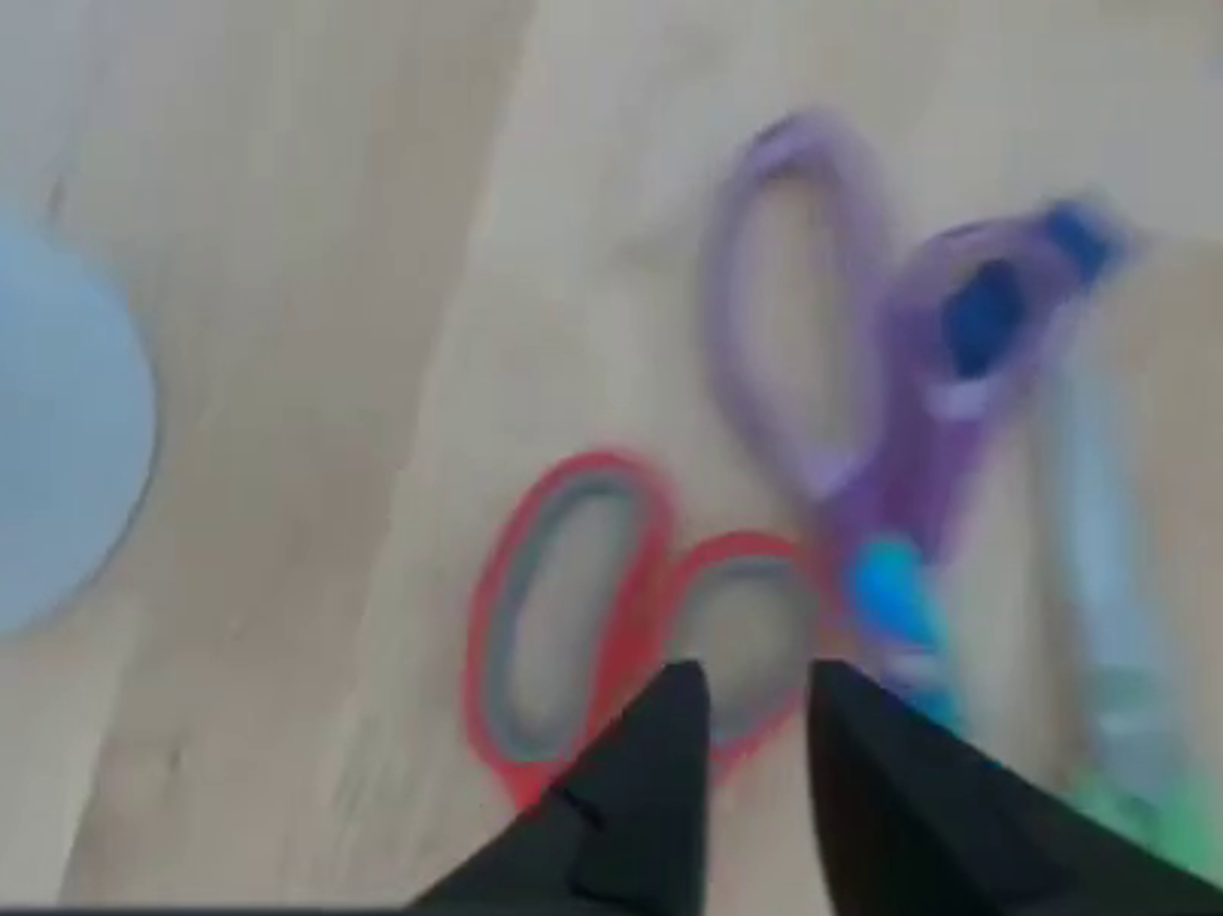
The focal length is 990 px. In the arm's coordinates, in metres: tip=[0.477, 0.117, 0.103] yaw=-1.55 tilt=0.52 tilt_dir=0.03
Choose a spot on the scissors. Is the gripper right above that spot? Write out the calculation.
Scissors: at (693, 605)
Going straight down, the gripper lands at: (721, 712)
Error right in the image ≈ -0.006 m
Error up in the image ≈ 0.022 m
Image right, in the arm's axes = (cos(yaw), sin(yaw)) = (cos(-1.55), sin(-1.55)) = (0.021, -1.000)
Image up, in the arm's axes = (-sin(yaw), cos(yaw)) = (1.000, 0.021)
Move = error right * image right + error up * image up = -0.006 * (0.021, -1.000) + 0.022 * (1.000, 0.021) = (0.022, 0.006) m
Target = tip + move = (0.477, 0.117) + (0.022, 0.006) = (0.499, 0.123) m
Distance to move = sqrt(0.022^2 + 0.006^2) = 0.023 m
Lined up (within 0.02 m)? 0.023 >= 0.02, so no
